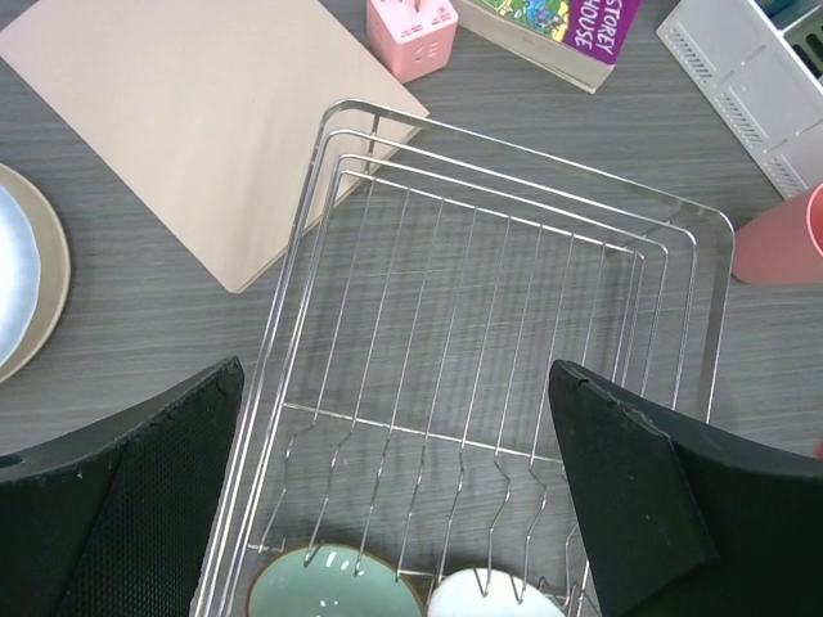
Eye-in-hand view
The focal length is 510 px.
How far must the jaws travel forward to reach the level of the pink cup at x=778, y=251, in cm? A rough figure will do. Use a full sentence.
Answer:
Along where the gripper points, the separation between its tips and the pink cup at x=778, y=251 is 22 centimetres.
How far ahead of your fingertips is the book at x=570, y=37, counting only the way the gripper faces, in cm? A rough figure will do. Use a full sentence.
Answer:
The axial distance from the jaws to the book at x=570, y=37 is 40 centimetres.
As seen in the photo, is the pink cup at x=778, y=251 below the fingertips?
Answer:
No.
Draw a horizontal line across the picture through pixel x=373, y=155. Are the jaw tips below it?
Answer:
Yes.
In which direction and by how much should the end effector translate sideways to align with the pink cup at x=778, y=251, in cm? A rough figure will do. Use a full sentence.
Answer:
Measured sideways from the fingers, the position of the pink cup at x=778, y=251 is 31 centimetres to the right.
